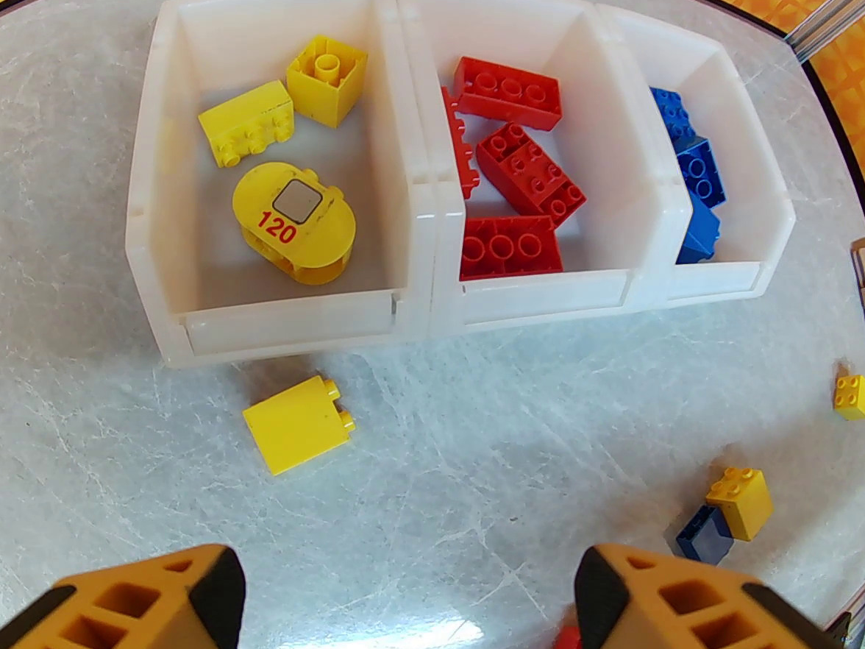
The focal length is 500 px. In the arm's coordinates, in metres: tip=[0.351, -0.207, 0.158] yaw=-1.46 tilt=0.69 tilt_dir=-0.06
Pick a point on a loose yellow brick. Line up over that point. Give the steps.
Loose yellow brick: at (299, 425)
Spot straight below the gripper: (331, 475)
Gap right in the picture ≈ -0.015 m
Gap up in the picture ≈ 0.025 m
Picture right, in the arm's axes = (cos(yaw), sin(yaw)) = (cos(-1.46), sin(-1.46)) = (0.111, -0.994)
Picture up, in the arm's axes = (-sin(yaw), cos(yaw)) = (0.994, 0.111)
Move = gap right × picture right + gap up × picture up = -0.015 × (0.111, -0.994) + 0.025 × (0.994, 0.111) = (0.023, 0.018) m
New position = tip + move = (0.351, -0.207) + (0.023, 0.018) = (0.374, -0.189) m
Distance to move = √(0.023² + 0.018²) = 0.029 m
Already lined up (within 0.02 m)? 0.029 ≥ 0.02, so no
